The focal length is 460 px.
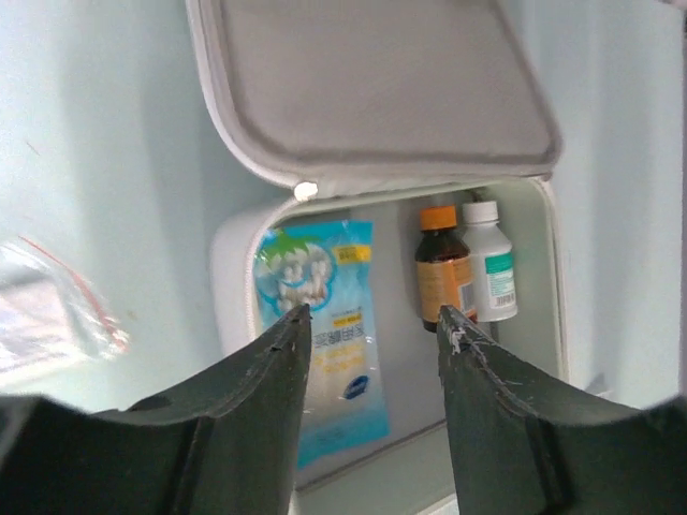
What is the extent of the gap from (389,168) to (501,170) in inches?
3.49

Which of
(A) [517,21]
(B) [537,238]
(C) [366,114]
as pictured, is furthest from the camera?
(A) [517,21]

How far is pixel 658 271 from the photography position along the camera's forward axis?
1.876 ft

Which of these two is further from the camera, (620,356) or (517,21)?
(620,356)

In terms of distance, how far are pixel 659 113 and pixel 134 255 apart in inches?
24.24

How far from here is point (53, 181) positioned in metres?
0.28

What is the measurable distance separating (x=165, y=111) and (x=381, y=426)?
0.916ft

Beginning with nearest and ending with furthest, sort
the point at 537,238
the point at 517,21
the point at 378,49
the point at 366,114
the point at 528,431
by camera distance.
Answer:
the point at 528,431 → the point at 366,114 → the point at 378,49 → the point at 537,238 → the point at 517,21

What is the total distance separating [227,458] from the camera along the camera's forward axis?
6.8 cm

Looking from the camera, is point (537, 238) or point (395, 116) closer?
point (395, 116)

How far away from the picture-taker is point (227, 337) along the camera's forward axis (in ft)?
0.98

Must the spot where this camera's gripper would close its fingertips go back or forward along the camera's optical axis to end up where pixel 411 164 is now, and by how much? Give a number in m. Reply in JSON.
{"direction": "forward", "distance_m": 0.121}

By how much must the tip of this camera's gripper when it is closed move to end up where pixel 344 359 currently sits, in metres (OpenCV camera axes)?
(-0.009, 0.057, 0.197)

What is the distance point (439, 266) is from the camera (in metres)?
0.35

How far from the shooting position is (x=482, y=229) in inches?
14.75

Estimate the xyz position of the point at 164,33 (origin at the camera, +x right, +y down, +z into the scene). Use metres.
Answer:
(-0.112, -0.141, 0.297)

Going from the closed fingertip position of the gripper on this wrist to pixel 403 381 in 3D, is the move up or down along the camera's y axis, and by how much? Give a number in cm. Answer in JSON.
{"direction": "down", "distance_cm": 8.5}

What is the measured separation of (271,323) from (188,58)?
0.594 ft

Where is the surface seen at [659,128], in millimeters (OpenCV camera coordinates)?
(402, -165, 554)

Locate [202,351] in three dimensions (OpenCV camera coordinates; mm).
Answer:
(-94, 63, 319)

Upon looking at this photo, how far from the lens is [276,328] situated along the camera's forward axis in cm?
12.2

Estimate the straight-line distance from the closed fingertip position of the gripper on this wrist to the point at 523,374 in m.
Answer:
0.07

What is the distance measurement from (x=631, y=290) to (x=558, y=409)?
581 millimetres

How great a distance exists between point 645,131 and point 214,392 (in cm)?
63.1

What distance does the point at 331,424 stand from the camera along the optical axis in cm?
35.1

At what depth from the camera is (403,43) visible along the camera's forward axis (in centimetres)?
30.3

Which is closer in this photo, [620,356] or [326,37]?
[326,37]
